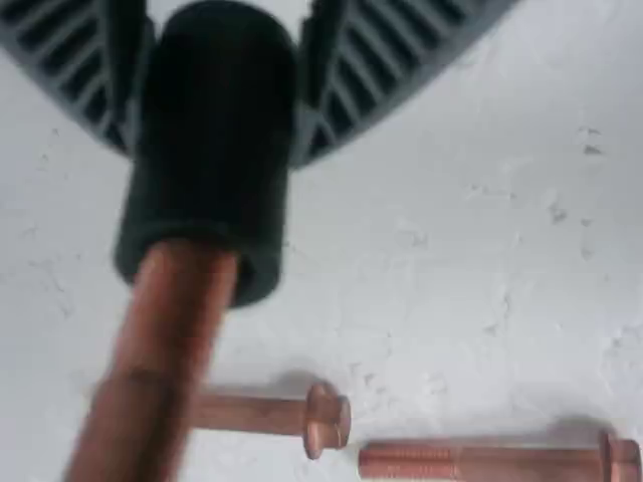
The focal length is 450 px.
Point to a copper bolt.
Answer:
(161, 362)

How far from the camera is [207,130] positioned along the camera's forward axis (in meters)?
0.063

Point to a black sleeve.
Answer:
(206, 161)

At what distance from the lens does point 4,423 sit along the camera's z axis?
202mm

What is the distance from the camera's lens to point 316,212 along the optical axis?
0.816 ft

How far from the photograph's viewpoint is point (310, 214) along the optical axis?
24.9cm
